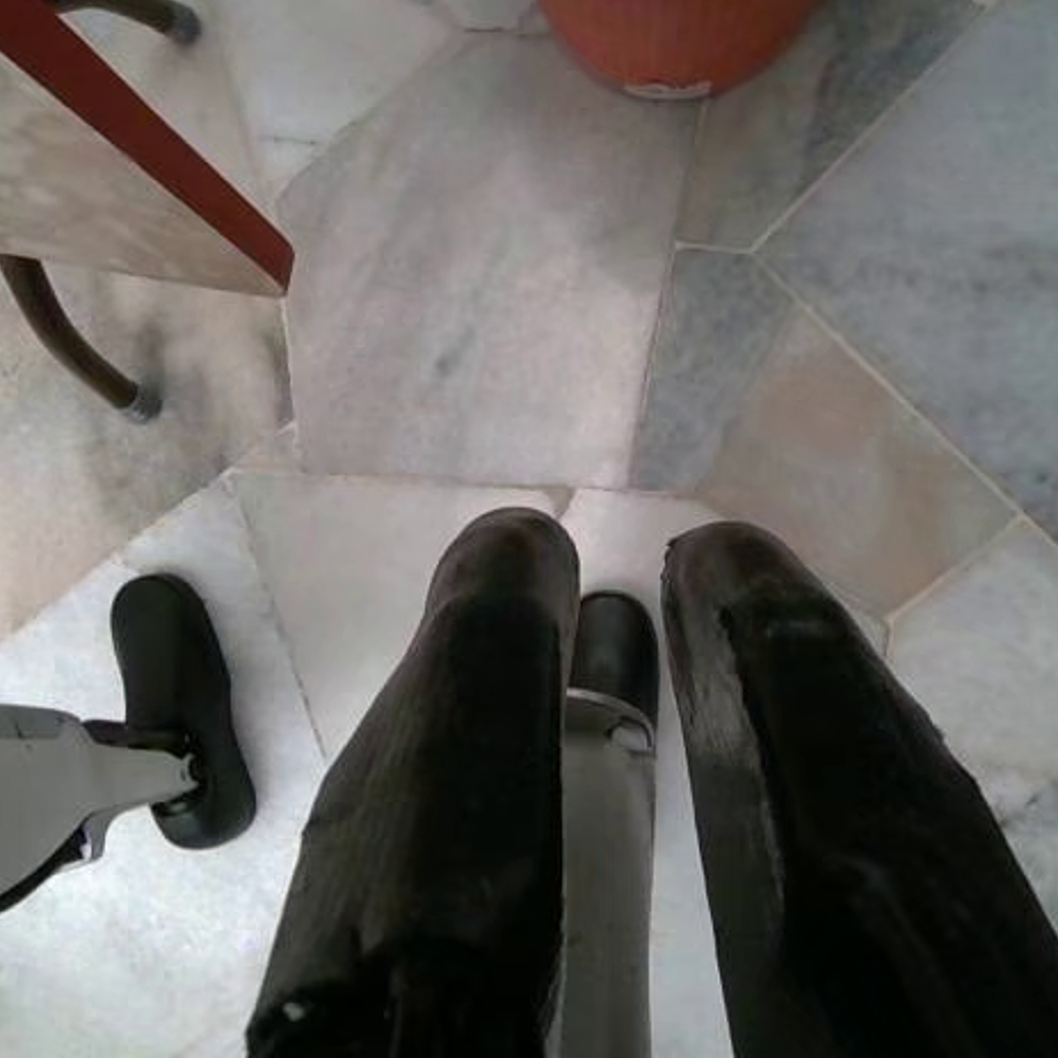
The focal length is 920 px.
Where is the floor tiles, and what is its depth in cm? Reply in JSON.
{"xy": [522, 257], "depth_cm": 66.2}
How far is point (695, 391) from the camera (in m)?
0.651
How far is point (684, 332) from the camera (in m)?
0.653
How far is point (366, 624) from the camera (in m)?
0.666
